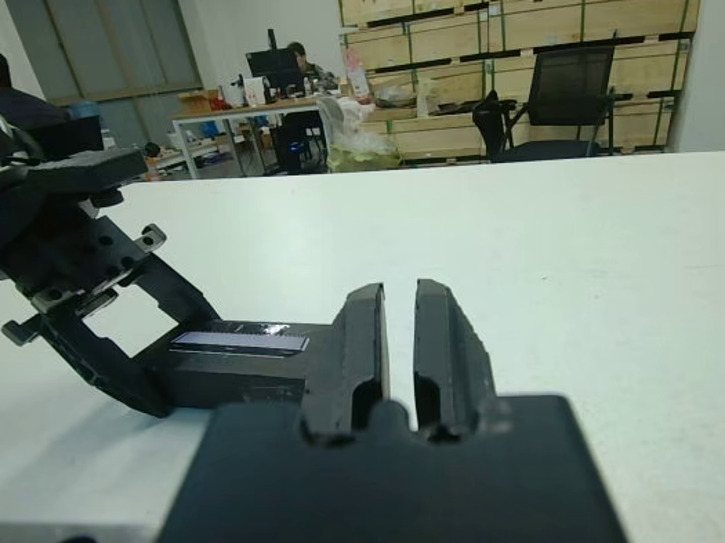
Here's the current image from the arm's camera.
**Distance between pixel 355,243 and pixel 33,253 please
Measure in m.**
~0.27 metres

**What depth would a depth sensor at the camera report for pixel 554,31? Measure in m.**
~2.41 metres

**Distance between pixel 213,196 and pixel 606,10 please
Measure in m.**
~2.59 metres

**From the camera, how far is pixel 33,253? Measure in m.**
~0.22 metres

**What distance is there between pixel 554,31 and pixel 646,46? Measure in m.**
~0.51 metres

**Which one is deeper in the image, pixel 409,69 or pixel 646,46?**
Pixel 409,69

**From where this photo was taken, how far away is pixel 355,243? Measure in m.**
~0.43 metres

